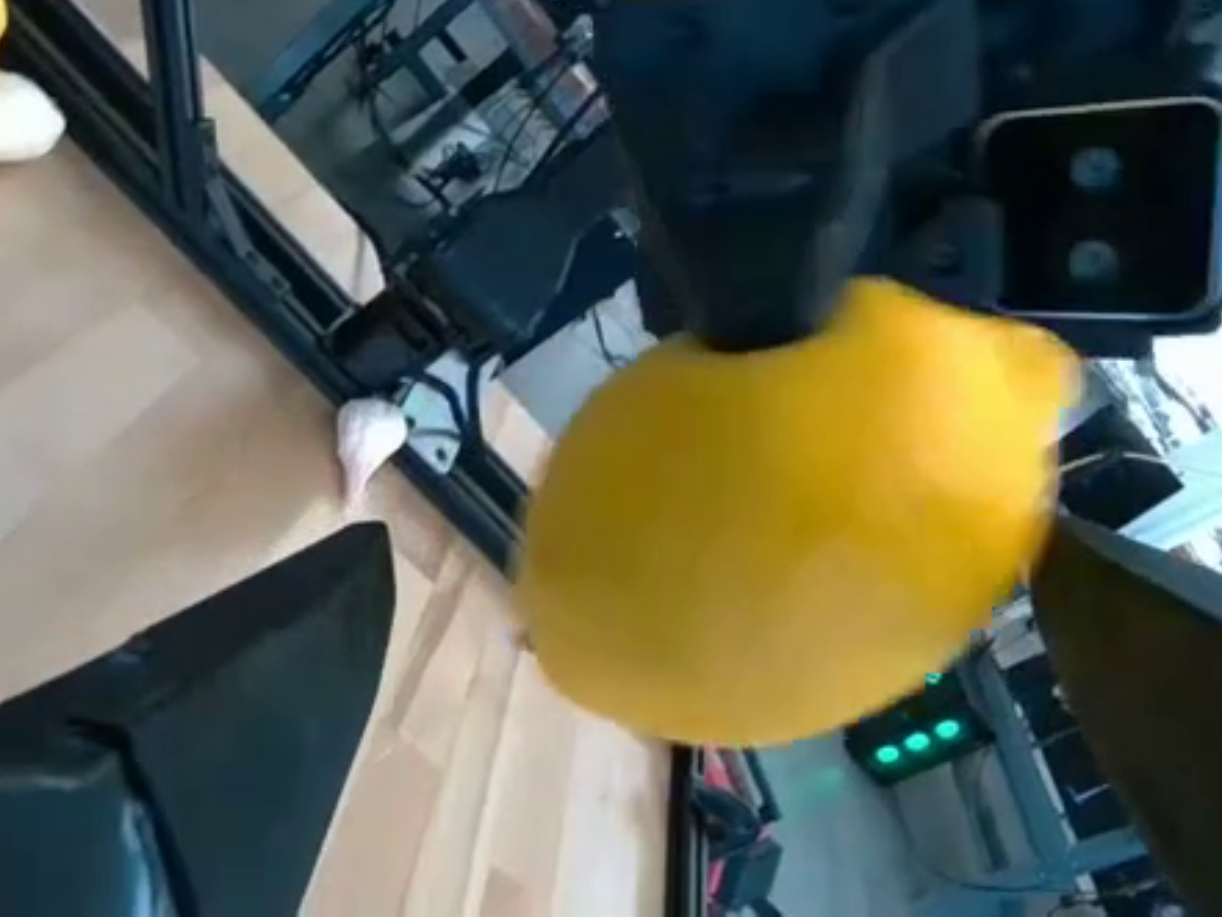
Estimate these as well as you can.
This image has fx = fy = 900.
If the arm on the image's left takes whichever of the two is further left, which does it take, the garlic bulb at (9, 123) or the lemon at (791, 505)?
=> the garlic bulb
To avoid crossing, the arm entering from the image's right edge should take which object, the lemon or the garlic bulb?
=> the lemon
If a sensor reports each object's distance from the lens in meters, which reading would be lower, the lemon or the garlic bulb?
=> the lemon
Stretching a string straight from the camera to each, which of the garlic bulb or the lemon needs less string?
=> the lemon
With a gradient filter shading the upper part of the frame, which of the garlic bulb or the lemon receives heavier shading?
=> the garlic bulb
